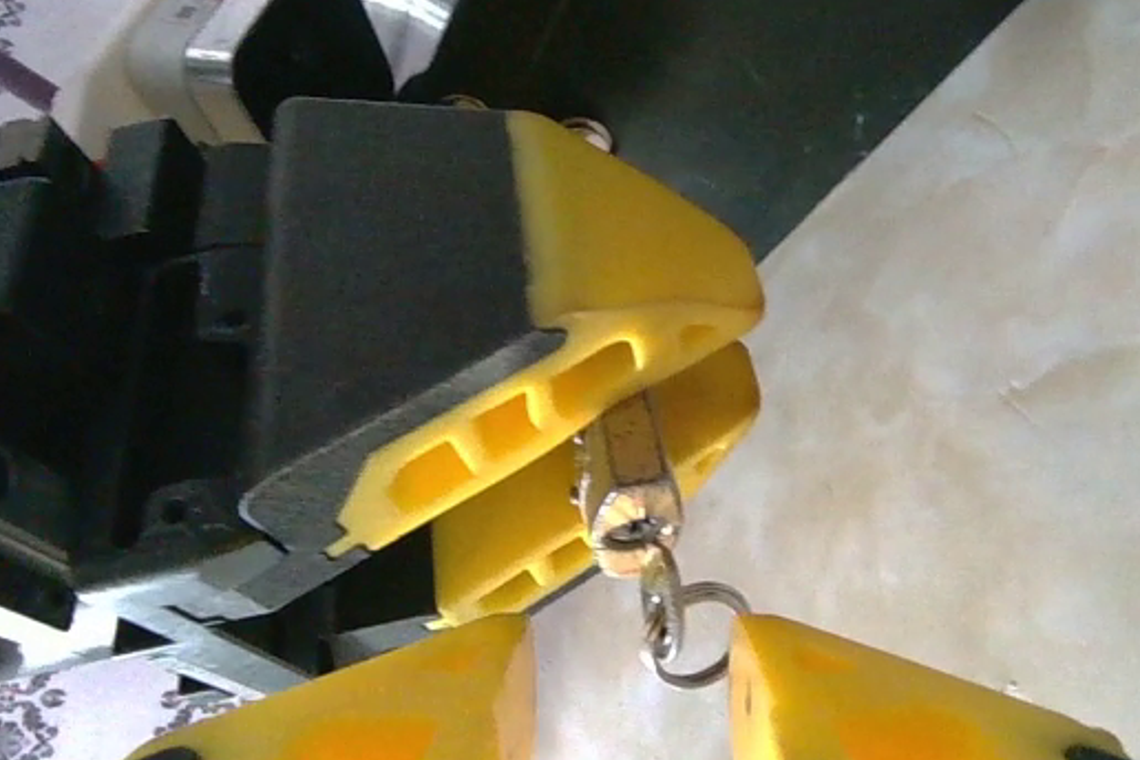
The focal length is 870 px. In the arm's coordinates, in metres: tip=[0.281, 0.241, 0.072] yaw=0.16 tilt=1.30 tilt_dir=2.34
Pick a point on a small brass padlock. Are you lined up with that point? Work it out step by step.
Small brass padlock: pixel (628, 456)
Where the gripper would land if it went straight down: (1045, 675)
Gap right in the picture ≈ -0.007 m
Gap up in the picture ≈ 0.025 m
Picture right, in the arm's axes = (cos(yaw), sin(yaw)) = (cos(0.16), sin(0.16)) = (0.987, 0.159)
Picture up, in the arm's axes = (-sin(yaw), cos(yaw)) = (-0.159, 0.987)
Move = gap right · picture right + gap up · picture up = -0.007 · (0.987, 0.159) + 0.025 · (-0.159, 0.987) = (-0.011, 0.024) m
Goal = tip + move = (0.281, 0.241) + (-0.011, 0.024) = (0.270, 0.265) m
Length of the move = √((-0.011)² + 0.024²) = 0.026 m
Lined up (within 0.02 m)? 0.026 ≥ 0.02, so no
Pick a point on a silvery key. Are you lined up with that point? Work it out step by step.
Silvery key: pixel (648, 564)
Where the gripper would land if it went straight down: (1045, 675)
Gap right in the picture ≈ -0.021 m
Gap up in the picture ≈ 0.015 m
Picture right, in the arm's axes = (cos(yaw), sin(yaw)) = (cos(0.16), sin(0.16)) = (0.987, 0.159)
Picture up, in the arm's axes = (-sin(yaw), cos(yaw)) = (-0.159, 0.987)
Move = gap right · picture right + gap up · picture up = -0.021 · (0.987, 0.159) + 0.015 · (-0.159, 0.987) = (-0.023, 0.011) m
Goal = tip + move = (0.281, 0.241) + (-0.023, 0.011) = (0.258, 0.252) m
Length of the move = √((-0.023)² + 0.011²) = 0.025 m
Lined up (within 0.02 m)? 0.025 ≥ 0.02, so no
